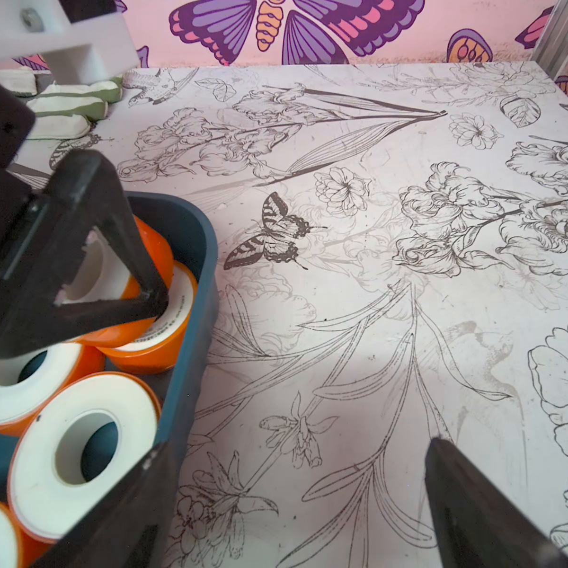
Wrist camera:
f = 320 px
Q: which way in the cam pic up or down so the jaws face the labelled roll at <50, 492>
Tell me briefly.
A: Down in the wrist-cam view.
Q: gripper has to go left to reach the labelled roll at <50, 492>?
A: Yep.
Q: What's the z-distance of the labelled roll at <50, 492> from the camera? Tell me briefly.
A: 0.148 meters from the camera.
